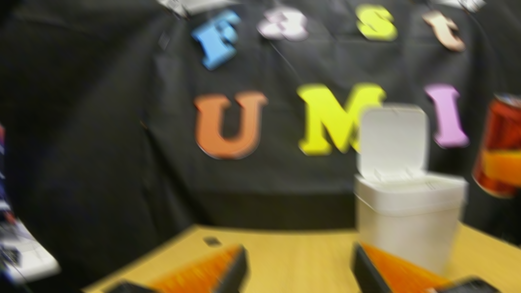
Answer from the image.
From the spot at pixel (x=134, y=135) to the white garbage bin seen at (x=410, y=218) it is 956 mm.
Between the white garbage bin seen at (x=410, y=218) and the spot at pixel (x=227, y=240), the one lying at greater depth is the spot at pixel (x=227, y=240).
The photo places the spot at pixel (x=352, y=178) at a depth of 721 mm.
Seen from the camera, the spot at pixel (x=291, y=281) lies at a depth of 413 mm.
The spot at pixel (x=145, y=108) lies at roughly 882 mm from the camera.
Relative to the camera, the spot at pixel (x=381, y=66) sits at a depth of 787 mm.
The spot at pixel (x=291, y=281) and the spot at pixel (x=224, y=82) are 820 mm apart.
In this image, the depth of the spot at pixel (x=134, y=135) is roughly 827 mm.
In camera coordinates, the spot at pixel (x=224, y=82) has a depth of 881 mm.
